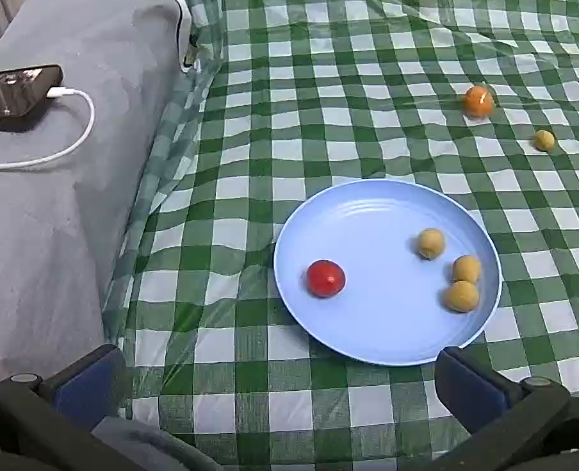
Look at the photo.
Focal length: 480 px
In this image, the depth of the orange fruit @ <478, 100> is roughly 20.9 in.
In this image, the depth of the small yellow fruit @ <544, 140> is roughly 19.7 in.
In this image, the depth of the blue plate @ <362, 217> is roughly 17.4 in.
